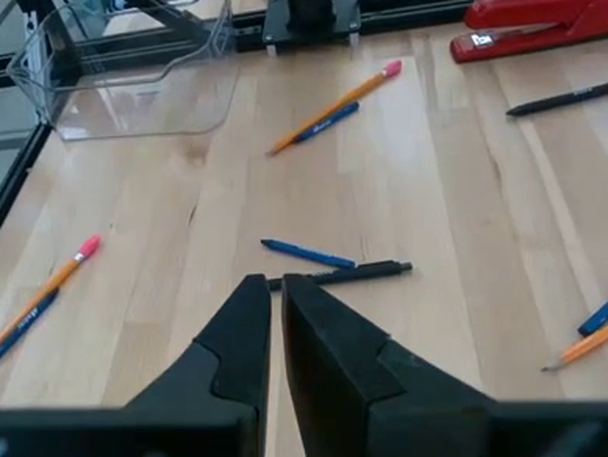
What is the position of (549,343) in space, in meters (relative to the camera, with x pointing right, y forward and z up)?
(0.170, 0.384, -0.080)

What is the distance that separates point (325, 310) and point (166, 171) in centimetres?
49.9

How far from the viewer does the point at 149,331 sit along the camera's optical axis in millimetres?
428

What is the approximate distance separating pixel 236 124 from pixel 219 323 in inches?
20.93

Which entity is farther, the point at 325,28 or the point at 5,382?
the point at 325,28

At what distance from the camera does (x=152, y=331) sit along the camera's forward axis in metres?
0.43

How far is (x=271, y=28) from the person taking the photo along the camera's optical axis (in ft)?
2.18

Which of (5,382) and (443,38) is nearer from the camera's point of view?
(5,382)

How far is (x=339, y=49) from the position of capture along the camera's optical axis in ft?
2.15

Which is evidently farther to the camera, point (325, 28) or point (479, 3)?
point (325, 28)

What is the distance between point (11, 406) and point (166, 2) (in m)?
0.52

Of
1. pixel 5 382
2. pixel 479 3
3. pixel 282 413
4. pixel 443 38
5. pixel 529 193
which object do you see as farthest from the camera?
pixel 443 38

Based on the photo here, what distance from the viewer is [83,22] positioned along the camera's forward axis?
69.6 centimetres

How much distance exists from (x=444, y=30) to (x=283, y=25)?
201 millimetres

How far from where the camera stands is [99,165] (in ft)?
1.89

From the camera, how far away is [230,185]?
0.53 meters

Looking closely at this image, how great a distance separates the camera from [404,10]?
0.66 meters

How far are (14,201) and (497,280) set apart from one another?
0.51 metres

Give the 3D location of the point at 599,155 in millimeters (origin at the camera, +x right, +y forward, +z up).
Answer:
(261, 487, 65)

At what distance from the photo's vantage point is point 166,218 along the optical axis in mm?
508

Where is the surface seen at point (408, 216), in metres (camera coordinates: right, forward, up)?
(0.092, 0.471, 0.011)

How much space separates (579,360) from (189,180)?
14.86 inches

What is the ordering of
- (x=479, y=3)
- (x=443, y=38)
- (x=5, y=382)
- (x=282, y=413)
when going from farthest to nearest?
(x=443, y=38) → (x=479, y=3) → (x=5, y=382) → (x=282, y=413)
